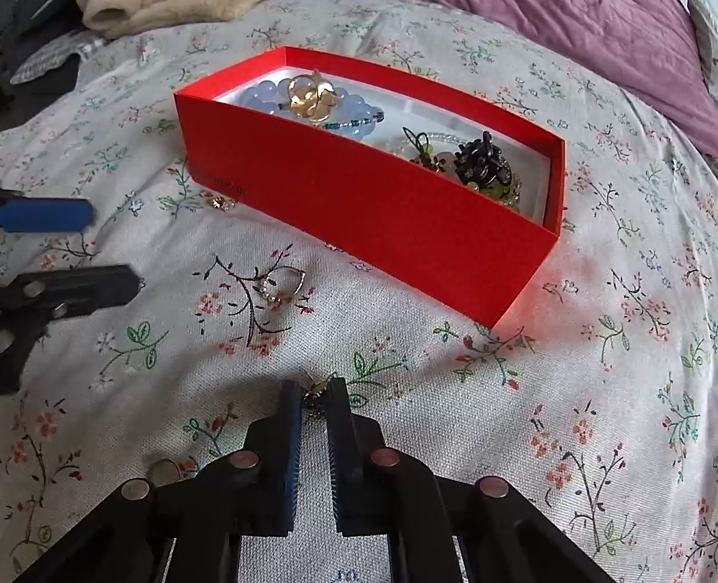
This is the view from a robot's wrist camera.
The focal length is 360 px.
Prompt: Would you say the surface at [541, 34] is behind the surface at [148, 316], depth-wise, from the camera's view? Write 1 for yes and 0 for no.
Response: 1

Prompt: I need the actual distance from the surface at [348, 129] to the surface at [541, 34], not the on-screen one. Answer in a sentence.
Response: The real-world distance between the surface at [348, 129] and the surface at [541, 34] is approximately 0.532 meters.

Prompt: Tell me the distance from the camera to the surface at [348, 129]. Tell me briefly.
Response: The surface at [348, 129] sits 0.148 meters from the camera.

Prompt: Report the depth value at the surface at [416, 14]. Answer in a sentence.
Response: Along the camera's viewing axis, the surface at [416, 14] is 0.330 meters out.

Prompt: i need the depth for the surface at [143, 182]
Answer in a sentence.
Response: The camera sees the surface at [143, 182] at a depth of 0.171 meters.

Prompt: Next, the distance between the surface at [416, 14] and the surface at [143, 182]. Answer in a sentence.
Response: The real-world distance between the surface at [416, 14] and the surface at [143, 182] is approximately 0.374 meters.

